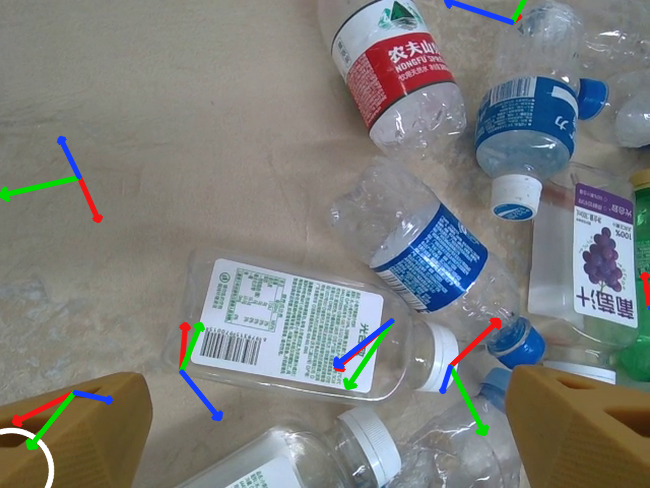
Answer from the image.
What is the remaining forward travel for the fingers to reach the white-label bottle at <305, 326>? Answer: 9.6 cm
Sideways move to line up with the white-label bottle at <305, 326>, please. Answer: left: 0.9 cm
